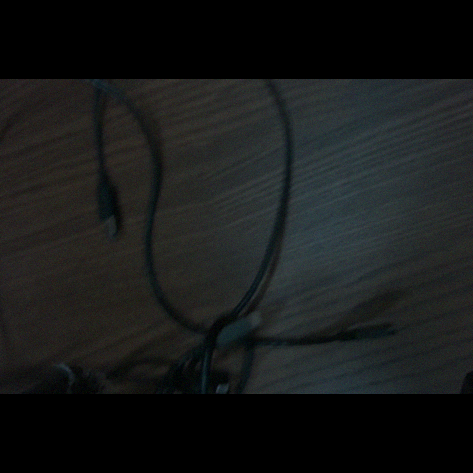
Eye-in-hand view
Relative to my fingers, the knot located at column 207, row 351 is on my left.
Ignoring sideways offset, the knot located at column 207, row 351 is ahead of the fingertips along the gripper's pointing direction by 0.133 metres.
